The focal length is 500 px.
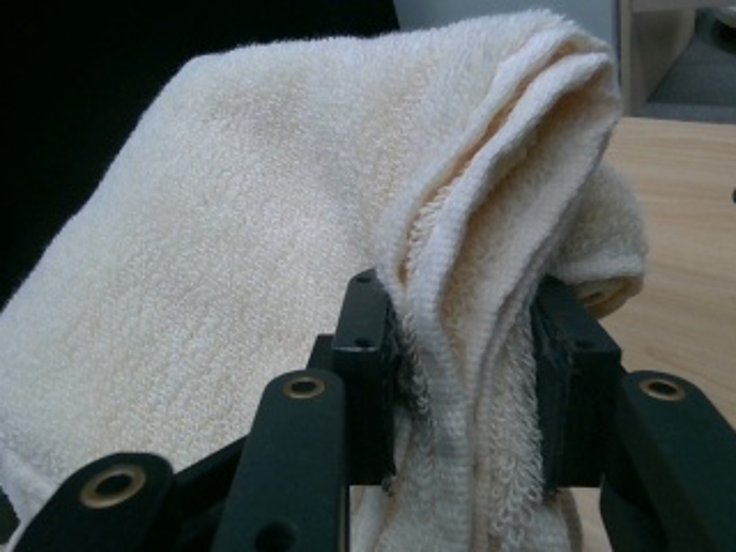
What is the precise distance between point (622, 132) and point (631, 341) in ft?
0.768

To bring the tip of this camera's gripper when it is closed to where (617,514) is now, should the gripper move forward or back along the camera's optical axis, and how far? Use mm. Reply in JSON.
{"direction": "back", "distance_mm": 43}

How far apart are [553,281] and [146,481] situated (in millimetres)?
72

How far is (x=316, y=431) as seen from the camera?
61mm

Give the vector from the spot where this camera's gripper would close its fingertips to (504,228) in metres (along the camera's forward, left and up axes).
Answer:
(-0.030, -0.005, 0.014)

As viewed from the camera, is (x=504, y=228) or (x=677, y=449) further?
(x=504, y=228)

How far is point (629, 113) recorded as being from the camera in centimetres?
138.7

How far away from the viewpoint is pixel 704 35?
1.595 m

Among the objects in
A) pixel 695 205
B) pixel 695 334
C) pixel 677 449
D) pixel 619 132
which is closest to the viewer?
pixel 677 449

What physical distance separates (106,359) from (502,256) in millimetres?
106

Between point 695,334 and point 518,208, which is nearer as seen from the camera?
point 518,208

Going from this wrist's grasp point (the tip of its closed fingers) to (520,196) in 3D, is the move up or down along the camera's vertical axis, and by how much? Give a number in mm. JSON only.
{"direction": "up", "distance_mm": 20}

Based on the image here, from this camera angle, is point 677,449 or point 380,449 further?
point 380,449

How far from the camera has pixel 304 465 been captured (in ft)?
0.182

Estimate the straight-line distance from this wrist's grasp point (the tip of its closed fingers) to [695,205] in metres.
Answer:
0.313

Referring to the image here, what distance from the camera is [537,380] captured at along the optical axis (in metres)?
0.082

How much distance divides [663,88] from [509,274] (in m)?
1.738

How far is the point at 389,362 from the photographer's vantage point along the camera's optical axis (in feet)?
0.260

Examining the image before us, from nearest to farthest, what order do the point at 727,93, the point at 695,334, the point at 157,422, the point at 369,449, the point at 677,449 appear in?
1. the point at 677,449
2. the point at 369,449
3. the point at 157,422
4. the point at 695,334
5. the point at 727,93

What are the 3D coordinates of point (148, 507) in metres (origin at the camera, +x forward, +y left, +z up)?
(0.054, 0.023, -0.024)

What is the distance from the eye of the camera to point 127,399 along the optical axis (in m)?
0.127

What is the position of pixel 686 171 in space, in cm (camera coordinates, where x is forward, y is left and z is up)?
(36.2, -24.4, 8.0)

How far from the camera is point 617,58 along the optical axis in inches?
51.09

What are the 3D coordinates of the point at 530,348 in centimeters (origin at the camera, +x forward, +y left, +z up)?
(8.4, -2.8, -1.2)

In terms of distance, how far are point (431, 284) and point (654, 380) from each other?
3.5cm

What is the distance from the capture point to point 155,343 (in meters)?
0.129

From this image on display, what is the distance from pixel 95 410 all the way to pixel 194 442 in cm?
3.2
